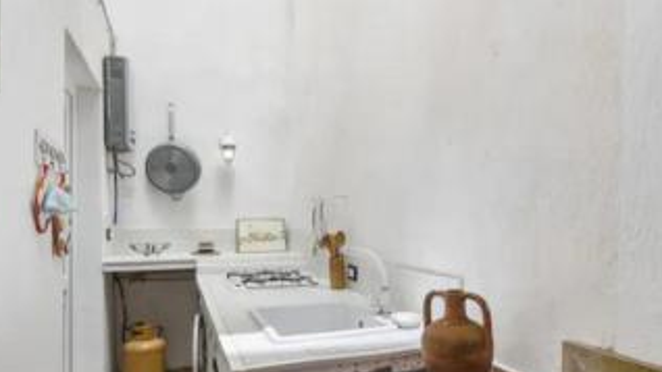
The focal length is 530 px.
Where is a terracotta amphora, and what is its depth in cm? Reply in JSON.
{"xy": [459, 350], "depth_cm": 125.6}
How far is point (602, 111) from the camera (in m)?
1.22
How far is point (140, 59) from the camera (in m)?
3.12
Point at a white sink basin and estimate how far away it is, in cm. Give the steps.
Position in the image: (319, 321)
Opposite edges: (257, 321), (394, 325)
Size in the image = sqrt((394 - 257)**2 + (325 - 321)**2) = 137 px
True size ~ 54.1 cm
Distance = focal length * true size / size in the image = 530 * 54.1 / 137 = 209.3 cm
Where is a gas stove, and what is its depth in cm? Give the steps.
Position in the image: (271, 279)
Opposite edges: (227, 277), (315, 281)
Size in the image = sqrt((315 - 227)**2 + (281 - 277)**2) = 88 px
True size ~ 43.1 cm
Distance = focal length * true size / size in the image = 530 * 43.1 / 88 = 259.6 cm
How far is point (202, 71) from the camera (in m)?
3.28
